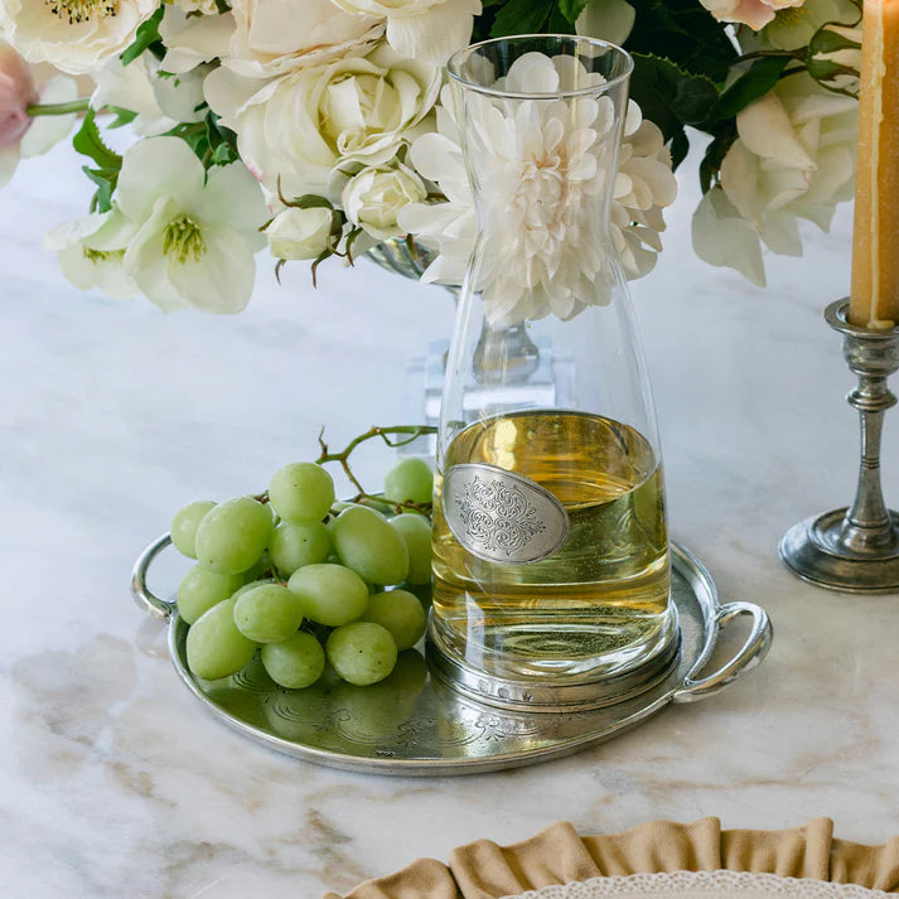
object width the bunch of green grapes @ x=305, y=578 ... 11.2 centimeters
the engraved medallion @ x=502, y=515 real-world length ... 5.4 centimeters
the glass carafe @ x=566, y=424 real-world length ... 26.7 centimeters
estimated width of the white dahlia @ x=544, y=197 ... 11.2 centimeters
